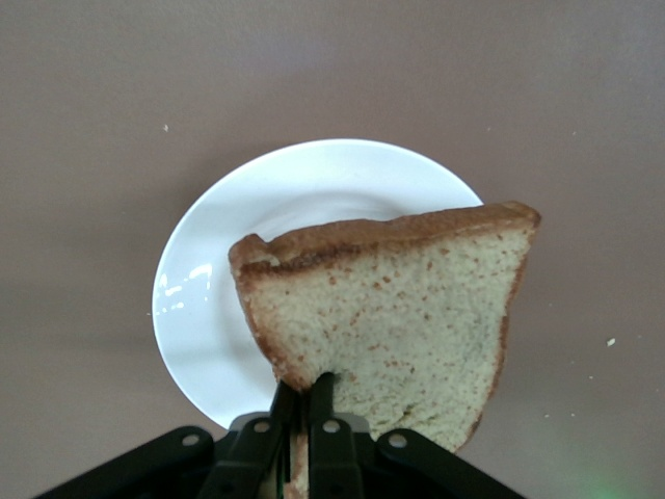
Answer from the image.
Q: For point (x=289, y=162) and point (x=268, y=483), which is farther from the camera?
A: Point (x=289, y=162).
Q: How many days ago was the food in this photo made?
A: I can't tell from the photo when it was made.
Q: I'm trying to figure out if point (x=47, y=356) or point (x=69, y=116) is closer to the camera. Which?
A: That's point (x=69, y=116).
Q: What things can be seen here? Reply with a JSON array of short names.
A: ["slice of bread", "white plate", "black gripper", "small crumbs"]
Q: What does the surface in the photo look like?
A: It is a plain, brownish surface with a few small light specks scattered on it.
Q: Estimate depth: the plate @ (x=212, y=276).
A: The camera is 9.7 in from the plate @ (x=212, y=276).
